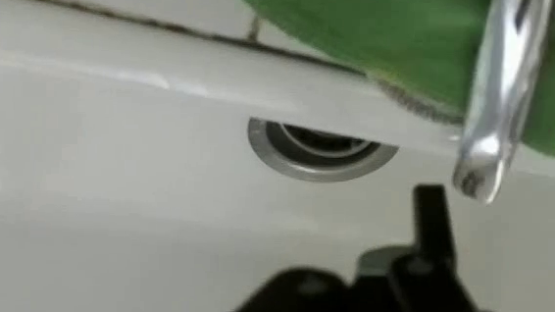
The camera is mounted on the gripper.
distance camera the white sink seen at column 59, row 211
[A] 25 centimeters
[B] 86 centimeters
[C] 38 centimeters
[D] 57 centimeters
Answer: D
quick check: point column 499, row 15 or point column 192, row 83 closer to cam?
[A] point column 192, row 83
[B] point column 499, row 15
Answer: B
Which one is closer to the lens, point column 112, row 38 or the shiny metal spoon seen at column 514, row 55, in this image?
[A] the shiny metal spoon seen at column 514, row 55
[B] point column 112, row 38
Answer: A
